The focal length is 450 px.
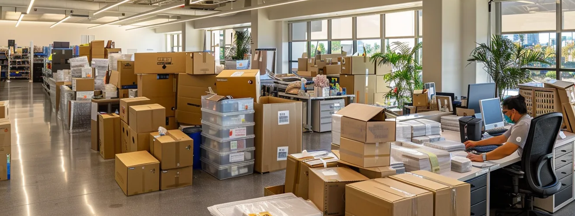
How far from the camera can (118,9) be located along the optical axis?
16.3 m

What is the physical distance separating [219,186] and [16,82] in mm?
18665

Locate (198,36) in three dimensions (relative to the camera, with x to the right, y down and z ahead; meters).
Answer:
(-3.99, -3.21, 20.23)

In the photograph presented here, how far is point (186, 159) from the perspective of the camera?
182 inches

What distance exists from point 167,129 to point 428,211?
4840 mm

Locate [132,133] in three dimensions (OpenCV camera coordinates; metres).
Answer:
(-1.76, 0.30, 5.15)

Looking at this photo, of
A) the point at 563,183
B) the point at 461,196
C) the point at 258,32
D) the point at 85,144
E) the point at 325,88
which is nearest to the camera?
the point at 461,196

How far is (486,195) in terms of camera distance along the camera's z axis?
10.1ft

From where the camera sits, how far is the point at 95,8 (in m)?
15.1

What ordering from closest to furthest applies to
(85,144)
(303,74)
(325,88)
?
(85,144) → (325,88) → (303,74)

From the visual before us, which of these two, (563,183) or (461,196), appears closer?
(461,196)

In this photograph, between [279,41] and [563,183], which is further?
[279,41]

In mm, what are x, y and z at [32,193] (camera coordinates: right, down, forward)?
(-2458, 822, 4369)

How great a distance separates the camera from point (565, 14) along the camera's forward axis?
23.2 ft

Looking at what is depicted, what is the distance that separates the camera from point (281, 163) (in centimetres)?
528

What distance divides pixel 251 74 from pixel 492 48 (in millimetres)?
4382

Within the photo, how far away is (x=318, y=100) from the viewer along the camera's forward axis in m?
7.98

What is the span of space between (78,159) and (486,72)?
6.84 meters

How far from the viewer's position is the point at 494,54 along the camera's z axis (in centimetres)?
722

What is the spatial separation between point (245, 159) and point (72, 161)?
232 cm

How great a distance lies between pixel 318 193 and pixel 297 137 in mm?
2657

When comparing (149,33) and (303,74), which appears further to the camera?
(149,33)

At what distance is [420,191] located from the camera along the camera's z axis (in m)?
2.36
